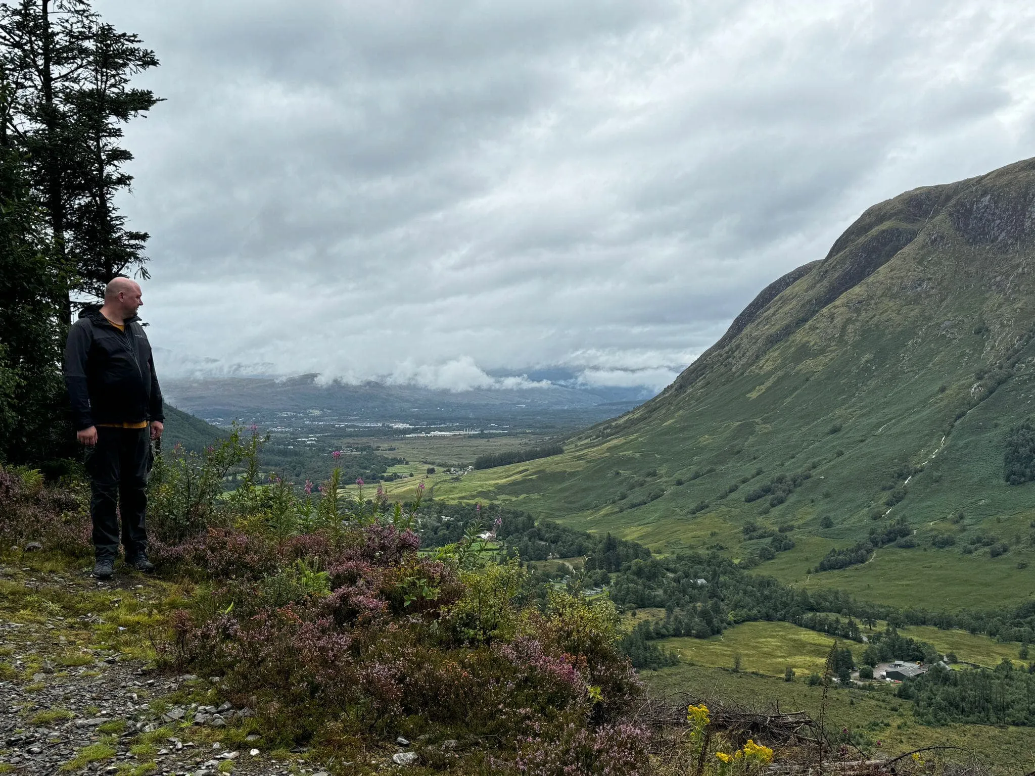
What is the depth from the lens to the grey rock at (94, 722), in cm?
595.3
